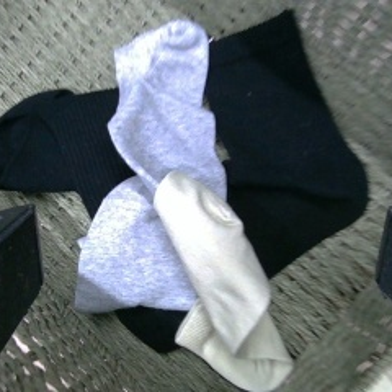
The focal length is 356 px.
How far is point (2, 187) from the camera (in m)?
0.24
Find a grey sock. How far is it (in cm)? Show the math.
Position in the image: (159, 123)
Edges: (137, 304), (190, 22)
Span in the image = √((190 - 137)² + (304 - 22)²) = 287 px
Physical span ≈ 18.6 cm
Depth = focal length · physical span / span in the image = 356 · 18.6 / 287 = 23.1 cm
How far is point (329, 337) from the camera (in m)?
0.21
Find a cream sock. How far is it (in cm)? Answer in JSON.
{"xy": [216, 261], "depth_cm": 18.0}
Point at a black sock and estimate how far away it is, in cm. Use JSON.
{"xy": [289, 154], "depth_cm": 22.5}
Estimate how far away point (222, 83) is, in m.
0.24
